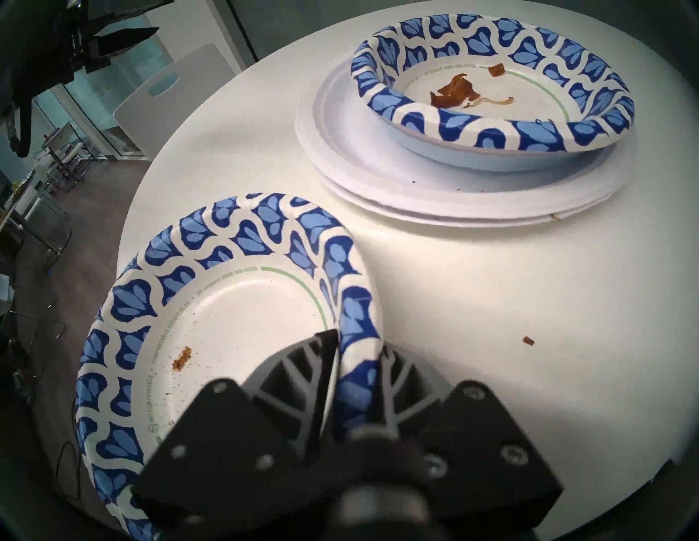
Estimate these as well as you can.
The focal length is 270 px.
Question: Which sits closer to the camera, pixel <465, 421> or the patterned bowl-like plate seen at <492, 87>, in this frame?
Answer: pixel <465, 421>

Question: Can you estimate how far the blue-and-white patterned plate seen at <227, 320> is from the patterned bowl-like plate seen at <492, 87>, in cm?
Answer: ~25.9 centimetres

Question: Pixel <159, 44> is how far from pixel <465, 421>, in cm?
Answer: Close to 176.7 centimetres.

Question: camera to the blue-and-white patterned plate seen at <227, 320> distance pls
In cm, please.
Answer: It's roughly 16.6 centimetres from the lens.

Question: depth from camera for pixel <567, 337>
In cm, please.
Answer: It's about 10.6 centimetres away.

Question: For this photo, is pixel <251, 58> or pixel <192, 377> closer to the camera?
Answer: That would be pixel <192, 377>.

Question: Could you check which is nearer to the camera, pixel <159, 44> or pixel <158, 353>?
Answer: Pixel <158, 353> is nearer.

